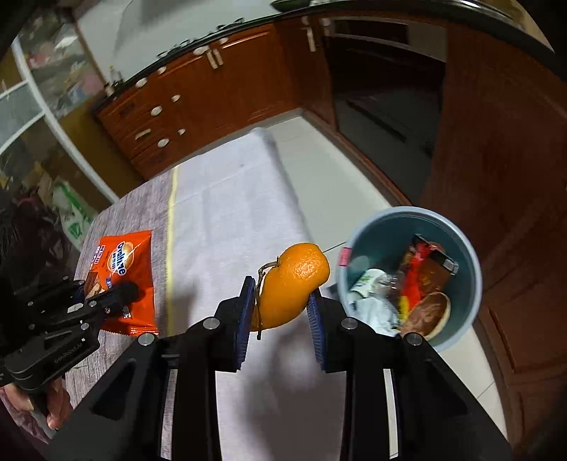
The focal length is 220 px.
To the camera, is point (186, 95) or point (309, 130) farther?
point (309, 130)

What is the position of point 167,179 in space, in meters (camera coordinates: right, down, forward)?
(-0.266, -0.116, 0.452)

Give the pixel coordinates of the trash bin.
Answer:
[468,255]

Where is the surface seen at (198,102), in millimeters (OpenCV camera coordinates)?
(-503, -777, 1108)

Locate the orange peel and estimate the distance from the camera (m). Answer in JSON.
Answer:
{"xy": [294, 284], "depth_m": 0.099}

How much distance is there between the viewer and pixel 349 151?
1.037 m

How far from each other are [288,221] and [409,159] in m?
0.529

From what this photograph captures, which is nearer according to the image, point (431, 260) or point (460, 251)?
point (460, 251)

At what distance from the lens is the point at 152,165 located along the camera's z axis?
1296mm

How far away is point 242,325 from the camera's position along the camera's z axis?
0.077 metres

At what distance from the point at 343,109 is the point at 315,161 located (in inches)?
13.07

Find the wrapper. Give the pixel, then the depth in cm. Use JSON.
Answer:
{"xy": [124, 262], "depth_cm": 14.5}

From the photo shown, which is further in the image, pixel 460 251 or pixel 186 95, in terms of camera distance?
pixel 186 95

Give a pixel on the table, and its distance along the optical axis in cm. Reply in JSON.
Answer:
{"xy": [230, 220], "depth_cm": 32.1}

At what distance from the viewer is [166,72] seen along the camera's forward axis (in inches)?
34.73

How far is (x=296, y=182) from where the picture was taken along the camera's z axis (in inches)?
41.24

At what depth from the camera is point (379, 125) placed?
644 mm

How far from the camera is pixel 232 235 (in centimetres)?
30.3

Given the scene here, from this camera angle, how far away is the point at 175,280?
0.933ft

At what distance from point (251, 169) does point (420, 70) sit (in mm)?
467

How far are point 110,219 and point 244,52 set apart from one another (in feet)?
3.750
